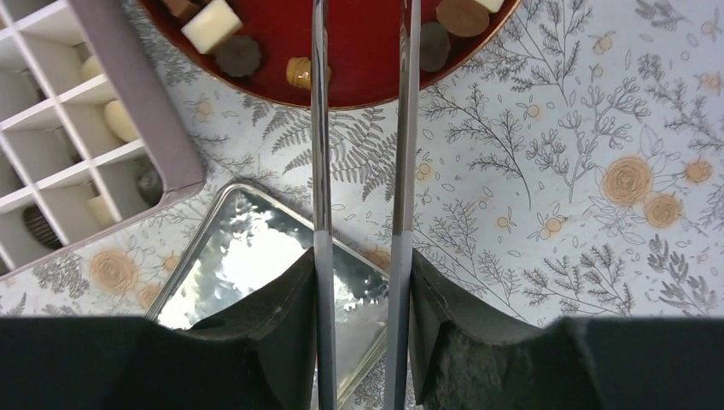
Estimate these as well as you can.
finger-to-chocolate at <237, 55> gap - 18.6 cm.
the red plate at <363, 20> left-right offset from the fingertips - Left by 0.1 cm.
